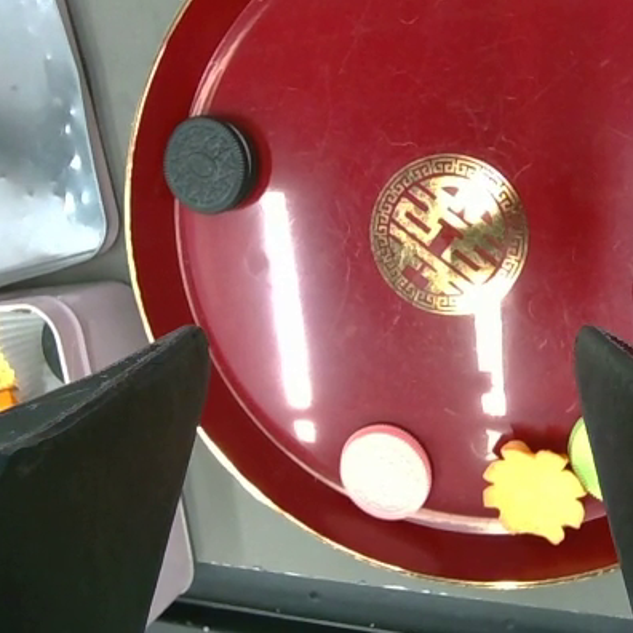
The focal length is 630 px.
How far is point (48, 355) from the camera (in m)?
0.333
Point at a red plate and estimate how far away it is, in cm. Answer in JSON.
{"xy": [521, 82], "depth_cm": 25.5}
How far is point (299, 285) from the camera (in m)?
0.298
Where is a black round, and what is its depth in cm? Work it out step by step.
Pixel: (208, 157)
Edges: (210, 119), (210, 213)
Apparent span = 213 - 119 = 94 px
Actual span ~ 4.3 cm
Distance = focal length * actual span / apparent span = 630 * 4.3 / 94 = 28.8 cm
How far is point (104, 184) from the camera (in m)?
0.327
